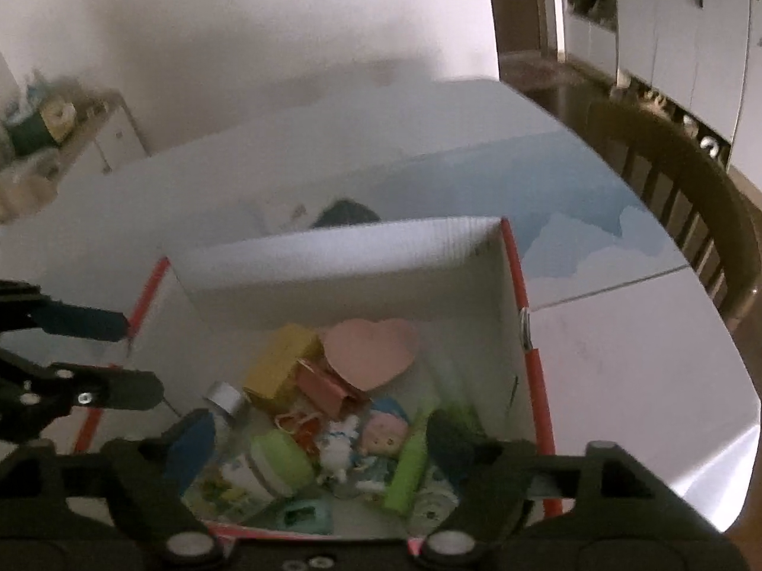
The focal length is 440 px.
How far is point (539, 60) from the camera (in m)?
2.504
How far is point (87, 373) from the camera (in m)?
0.170
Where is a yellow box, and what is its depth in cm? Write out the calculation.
Position in the image: (271, 379)
Edge pixels: (258, 407), (305, 327)
Size in pixels = √((305 − 258)² + (407 − 327)²) = 93 px
Physical size ≈ 7.5 cm
Depth = focal length × physical size / size in pixels = 440 × 7.5 / 93 = 35.5 cm
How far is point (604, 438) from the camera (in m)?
0.270
